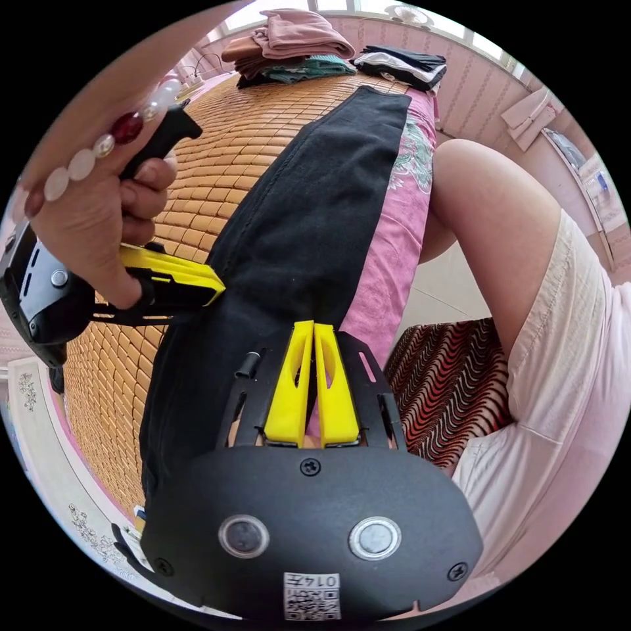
The distance from the camera to point column 290, row 430 is 6.1 cm.
The direct distance between point column 227, row 374 and point column 273, row 390 works out to 11.2 cm.
Ranking point column 386, row 261 and point column 273, row 390 by depth, the farther comes out as point column 386, row 261.
Along the optical axis, point column 190, row 238 is offset behind point column 289, row 409 by 12.9 cm.
Point column 390, row 247 sits 17.9 cm from the camera.
The camera is separated from point column 227, row 374 by 16.2 cm.
As the crow flies, point column 289, row 409 to point column 290, row 430 is 0.9 cm.
